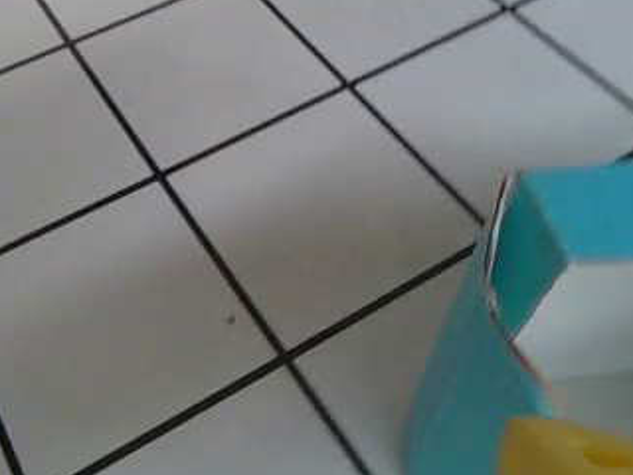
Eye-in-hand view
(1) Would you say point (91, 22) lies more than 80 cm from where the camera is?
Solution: nope
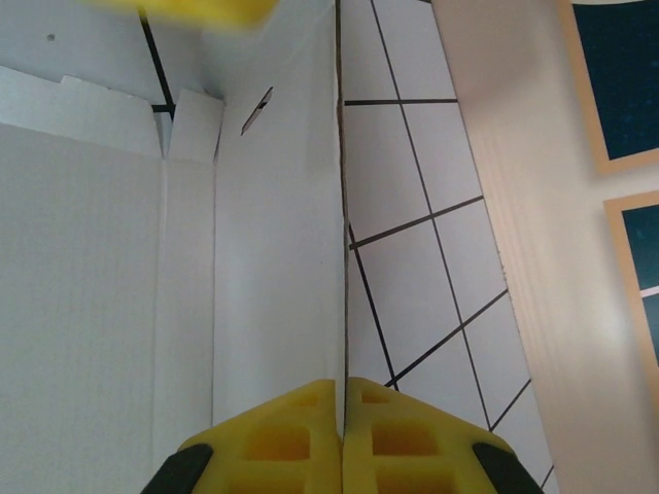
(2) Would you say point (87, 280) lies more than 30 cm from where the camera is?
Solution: nope
